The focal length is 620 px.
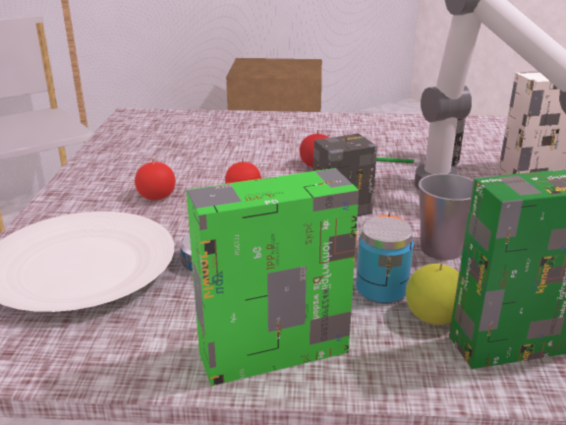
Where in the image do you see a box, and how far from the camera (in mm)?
(272,272), 648 mm

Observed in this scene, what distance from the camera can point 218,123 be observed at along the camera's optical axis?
1454 mm

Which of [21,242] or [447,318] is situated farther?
[21,242]

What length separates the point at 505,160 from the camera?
1180mm

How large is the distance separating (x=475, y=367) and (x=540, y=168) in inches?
22.65

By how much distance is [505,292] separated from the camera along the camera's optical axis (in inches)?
26.31

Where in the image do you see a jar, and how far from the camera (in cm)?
(384,259), 78.9 cm

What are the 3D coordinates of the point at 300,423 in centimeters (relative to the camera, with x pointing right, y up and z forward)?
(1.8, -22.7, 66.8)

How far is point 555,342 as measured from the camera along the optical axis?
72.2 centimetres

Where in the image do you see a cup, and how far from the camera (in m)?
(443,214), 0.879 m

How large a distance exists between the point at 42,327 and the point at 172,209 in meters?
0.341

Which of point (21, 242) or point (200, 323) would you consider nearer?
point (200, 323)

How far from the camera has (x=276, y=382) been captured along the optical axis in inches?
27.38

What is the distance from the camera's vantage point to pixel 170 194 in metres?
1.095

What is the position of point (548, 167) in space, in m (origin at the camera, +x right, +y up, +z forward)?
(0.497, 0.084, 1.157)

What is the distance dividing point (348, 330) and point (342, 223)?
144 millimetres

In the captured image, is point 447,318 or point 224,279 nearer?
point 224,279

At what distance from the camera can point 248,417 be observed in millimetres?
668

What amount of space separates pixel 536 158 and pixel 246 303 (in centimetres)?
72.8

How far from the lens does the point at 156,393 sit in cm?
68.1
